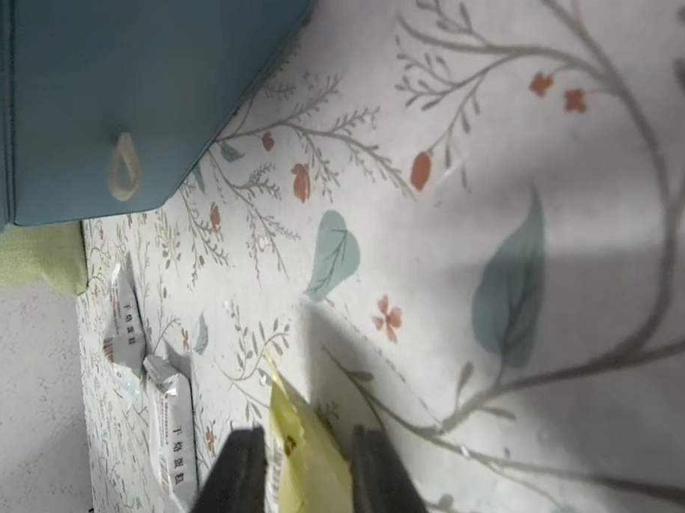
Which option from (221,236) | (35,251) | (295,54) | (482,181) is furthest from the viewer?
(35,251)

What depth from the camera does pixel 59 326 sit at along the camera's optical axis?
0.76 m

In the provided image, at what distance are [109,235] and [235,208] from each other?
0.28 metres

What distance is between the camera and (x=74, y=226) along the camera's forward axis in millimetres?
560

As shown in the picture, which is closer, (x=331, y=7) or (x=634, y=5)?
(x=634, y=5)

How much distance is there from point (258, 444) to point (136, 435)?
38.0 centimetres

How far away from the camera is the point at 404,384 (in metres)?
0.13

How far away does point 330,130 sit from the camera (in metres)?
0.14

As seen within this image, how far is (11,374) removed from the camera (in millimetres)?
722

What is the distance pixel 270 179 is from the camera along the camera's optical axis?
0.17 meters

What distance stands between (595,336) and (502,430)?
30 millimetres

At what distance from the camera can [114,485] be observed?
54.7 cm

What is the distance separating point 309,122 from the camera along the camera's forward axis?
0.485 feet

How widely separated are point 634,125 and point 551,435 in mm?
53

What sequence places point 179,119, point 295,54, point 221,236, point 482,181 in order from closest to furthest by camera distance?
point 482,181, point 295,54, point 179,119, point 221,236

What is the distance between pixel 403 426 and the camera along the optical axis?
0.440 feet

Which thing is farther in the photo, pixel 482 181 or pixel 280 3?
pixel 280 3

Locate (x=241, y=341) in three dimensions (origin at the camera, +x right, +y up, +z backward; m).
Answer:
(-0.044, -0.032, -0.217)

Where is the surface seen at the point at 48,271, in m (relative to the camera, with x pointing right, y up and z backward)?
(-0.331, -0.014, -0.543)

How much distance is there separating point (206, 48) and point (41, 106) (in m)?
0.05

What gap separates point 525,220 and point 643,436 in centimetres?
3.6

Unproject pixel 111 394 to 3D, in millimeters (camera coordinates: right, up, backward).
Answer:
(-237, -127, -516)

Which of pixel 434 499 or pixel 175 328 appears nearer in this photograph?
pixel 434 499
